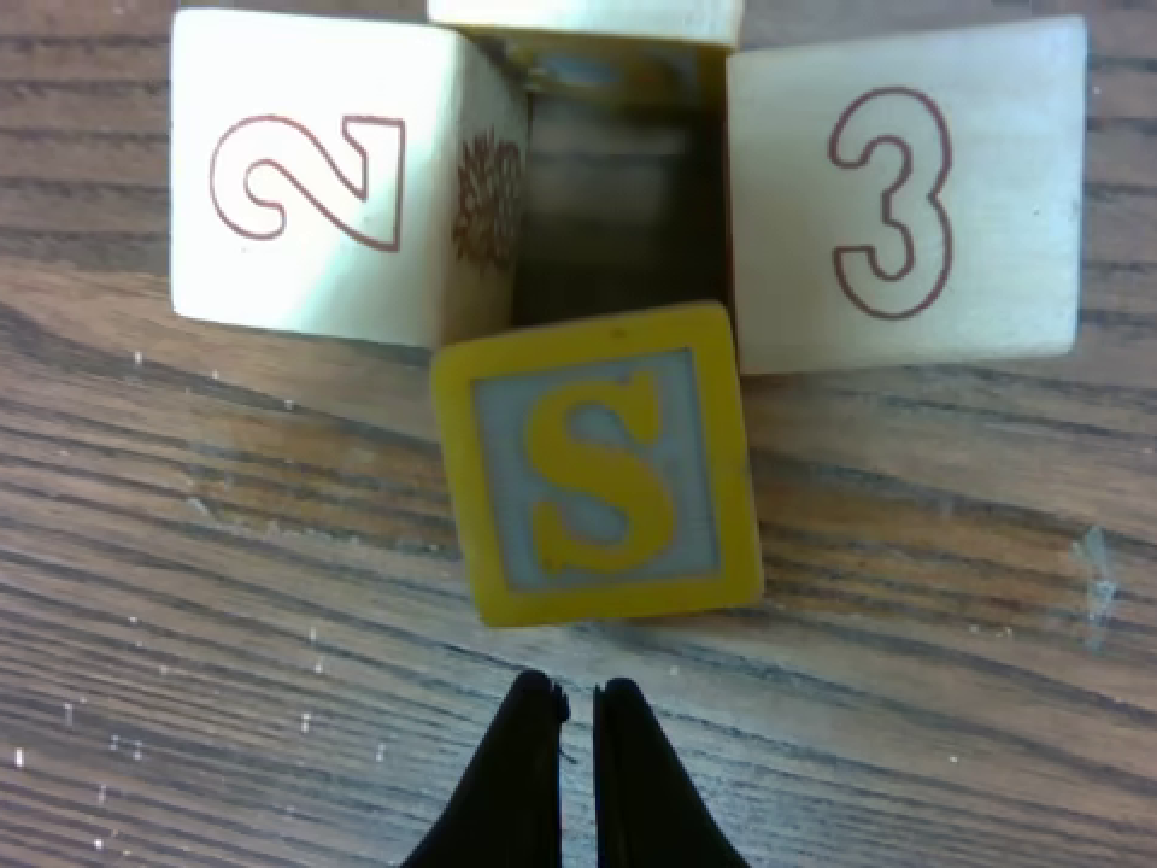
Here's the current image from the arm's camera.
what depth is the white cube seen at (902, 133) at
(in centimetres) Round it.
7 cm.
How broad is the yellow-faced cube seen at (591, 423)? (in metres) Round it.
0.03 m.
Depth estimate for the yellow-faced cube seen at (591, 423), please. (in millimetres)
77 mm.
